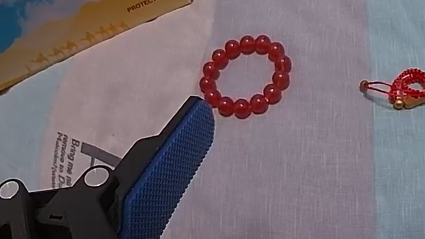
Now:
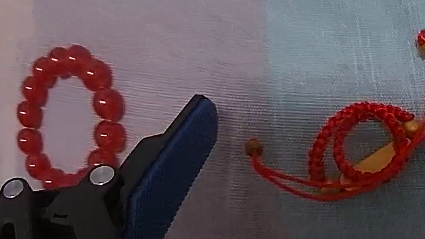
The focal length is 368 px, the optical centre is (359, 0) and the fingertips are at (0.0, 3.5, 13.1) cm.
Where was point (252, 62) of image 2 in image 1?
[362, 53]
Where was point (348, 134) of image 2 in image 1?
[407, 82]
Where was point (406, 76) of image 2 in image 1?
out of view
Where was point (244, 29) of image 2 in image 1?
[358, 40]
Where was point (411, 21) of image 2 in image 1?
out of view
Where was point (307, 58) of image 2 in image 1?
[387, 55]
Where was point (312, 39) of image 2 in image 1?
[389, 48]
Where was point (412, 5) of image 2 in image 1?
out of view
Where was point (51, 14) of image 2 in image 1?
[236, 22]
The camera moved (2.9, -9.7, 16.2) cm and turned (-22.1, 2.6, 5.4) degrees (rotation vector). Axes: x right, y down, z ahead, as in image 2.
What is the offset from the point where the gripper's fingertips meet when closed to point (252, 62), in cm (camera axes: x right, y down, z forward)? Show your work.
Same point in image 1: (362, 53)
Lens distortion: small
Without the rotation = (362, 53) rotated by (22.1, -2.6, -5.4) degrees = (343, -91)
Parallax in y = -91 - 62 = -153 px
Pixels from centre = -91 - 0 = -91 px
Depth = (focal length * move down - pixels from centre * move ahead) / parallax = (368 * (-9.7) - (-91) * 16.2) / (-153) = (-3569.6 - (-1474.2)) / (-153) = -2095.4 / (-153) = 13.7 cm
Right of the camera ≈ -4.2 cm
Down from the camera ≈ 2.4 cm
Offset = (right, down, depth) - fingertips = (-4.2, 2.4, 13.7) - (0.0, 3.5, 13.1) = (-4.2, -1.1, 0.6) cm
Between the fingers? maybe
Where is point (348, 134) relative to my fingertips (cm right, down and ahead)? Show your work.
Same point in image 1: (407, 82)
Lens distortion: small
Without the rotation = (407, 82) rotated by (22.1, -2.6, -5.4) degrees = (390, -66)
Parallax in y = -66 - 134 = -200 px
Pixels from centre = -66 - 0 = -66 px
Depth = (focal length * move down - pixels from centre * move ahead) / parallax = (368 * (-9.7) - (-66) * 16.2) / (-200) = (-3569.6 - (-1069.2)) / (-200) = -2500.4 / (-200) = 12.5 cm
Right of the camera ≈ -0.4 cm
Down from the camera ≈ 4.8 cm
Offset = (right, down, depth) - fingertips = (-0.4, 4.8, 12.5) - (0.0, 3.5, 13.1) = (-0.4, 1.3, -0.6) cm
Between the fingers? maybe
